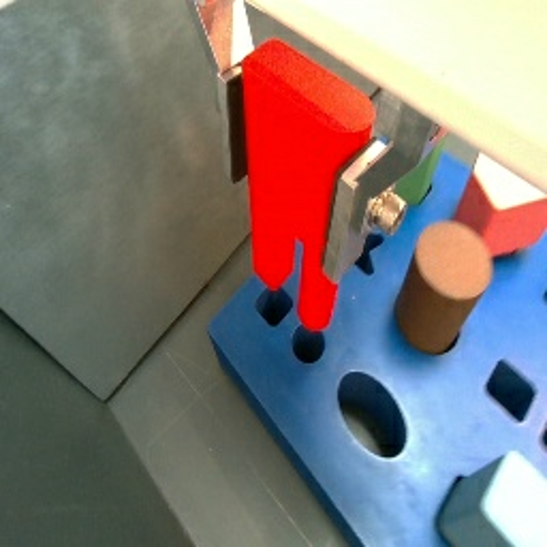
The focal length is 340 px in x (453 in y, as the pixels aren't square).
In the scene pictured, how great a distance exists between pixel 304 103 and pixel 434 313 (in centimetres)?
12.4

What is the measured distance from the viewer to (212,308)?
30.1 cm

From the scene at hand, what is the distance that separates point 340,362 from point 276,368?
42mm

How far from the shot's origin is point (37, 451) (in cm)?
17.6

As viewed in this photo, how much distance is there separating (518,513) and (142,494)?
0.681 feet

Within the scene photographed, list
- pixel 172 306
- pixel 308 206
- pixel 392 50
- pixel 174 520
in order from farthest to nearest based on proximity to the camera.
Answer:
pixel 172 306
pixel 174 520
pixel 308 206
pixel 392 50

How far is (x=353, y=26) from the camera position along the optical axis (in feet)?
0.244

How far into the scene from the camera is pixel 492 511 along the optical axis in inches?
5.23

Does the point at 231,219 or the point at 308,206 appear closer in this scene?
the point at 308,206

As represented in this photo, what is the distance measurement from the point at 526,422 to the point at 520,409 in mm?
28

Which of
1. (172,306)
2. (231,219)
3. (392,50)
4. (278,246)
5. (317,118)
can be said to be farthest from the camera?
(231,219)

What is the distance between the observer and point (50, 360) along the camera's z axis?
0.248m

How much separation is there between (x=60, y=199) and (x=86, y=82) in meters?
0.071

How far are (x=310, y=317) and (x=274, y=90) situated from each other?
93mm

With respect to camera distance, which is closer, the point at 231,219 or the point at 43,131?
the point at 43,131

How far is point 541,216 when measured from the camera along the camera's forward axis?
0.693 feet

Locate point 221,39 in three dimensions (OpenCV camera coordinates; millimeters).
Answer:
(-18, -70, 131)

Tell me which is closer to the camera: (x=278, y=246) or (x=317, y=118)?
(x=317, y=118)

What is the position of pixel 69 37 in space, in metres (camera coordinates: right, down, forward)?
(-0.148, -0.134, 0.248)

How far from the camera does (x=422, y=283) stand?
185mm

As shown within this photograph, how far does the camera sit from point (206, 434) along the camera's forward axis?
0.831 feet

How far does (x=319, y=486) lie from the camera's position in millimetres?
191

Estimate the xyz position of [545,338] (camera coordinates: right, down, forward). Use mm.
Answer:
(179, 30, 213)
